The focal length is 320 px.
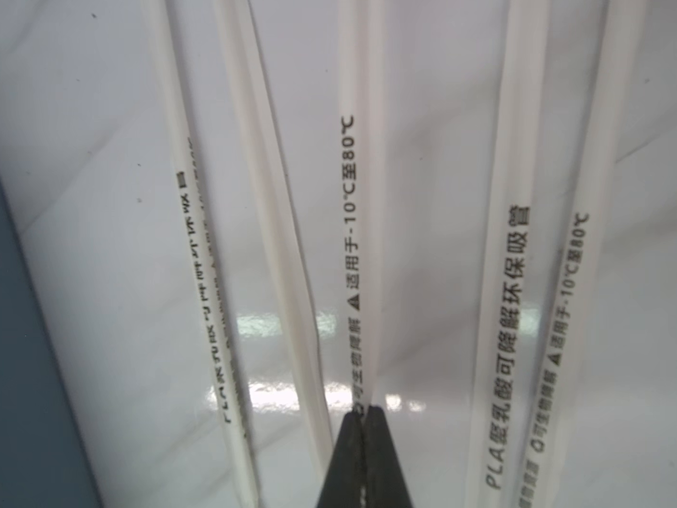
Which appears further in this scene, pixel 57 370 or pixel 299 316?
pixel 57 370

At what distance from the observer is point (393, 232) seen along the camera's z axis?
0.349ft

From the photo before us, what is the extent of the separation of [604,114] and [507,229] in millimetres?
40

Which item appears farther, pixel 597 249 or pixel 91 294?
pixel 91 294

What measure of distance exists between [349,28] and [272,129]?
3.8 cm

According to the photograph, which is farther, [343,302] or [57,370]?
[57,370]

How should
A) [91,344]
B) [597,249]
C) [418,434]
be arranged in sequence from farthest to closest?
[91,344], [418,434], [597,249]

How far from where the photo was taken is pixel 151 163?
0.398ft

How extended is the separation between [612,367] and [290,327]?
107mm

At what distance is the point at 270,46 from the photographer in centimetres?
10.7

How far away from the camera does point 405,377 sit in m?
0.113

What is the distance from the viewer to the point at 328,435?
12.1cm

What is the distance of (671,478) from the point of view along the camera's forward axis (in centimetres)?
9.6

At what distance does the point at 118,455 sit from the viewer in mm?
142

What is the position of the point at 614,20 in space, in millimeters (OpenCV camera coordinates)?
(78, -61, 85)

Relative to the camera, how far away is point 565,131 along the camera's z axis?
9.2 cm

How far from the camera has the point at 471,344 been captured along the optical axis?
10.6 cm

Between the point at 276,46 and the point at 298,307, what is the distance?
8.1 centimetres

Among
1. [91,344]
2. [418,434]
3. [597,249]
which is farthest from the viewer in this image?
[91,344]

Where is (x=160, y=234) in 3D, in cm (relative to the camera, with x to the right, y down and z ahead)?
(-6.6, -0.7, 12.4)

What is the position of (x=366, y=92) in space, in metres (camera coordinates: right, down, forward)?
(0.009, -0.047, 0.102)

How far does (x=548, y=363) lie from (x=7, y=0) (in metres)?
0.225

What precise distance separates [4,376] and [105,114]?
10.1cm
